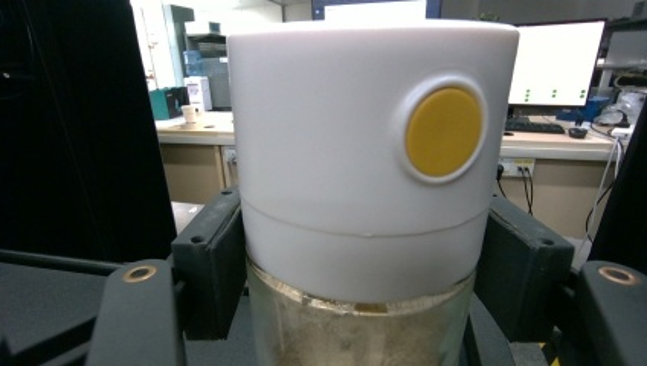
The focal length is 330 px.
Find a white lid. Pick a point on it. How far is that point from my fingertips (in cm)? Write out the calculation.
Where the fingertips would meet: at (349, 202), depth ≈ 11.2 cm
White lid: at (359, 189), depth ≈ 5.8 cm
Forward = object depth − fingertip depth = 5.8 − 11.2 = -5.4 cm
Right of the fingertips ≈ -0.3 cm
Down from the fingertips ≈ -0.5 cm
Straight-line distance = √(forward² + right² + down²) = √((-5.4)² + (-0.3)² + (-0.5)²) = 5.4 cm
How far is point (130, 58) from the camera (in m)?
1.026
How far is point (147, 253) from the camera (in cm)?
131.8
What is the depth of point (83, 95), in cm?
109.3
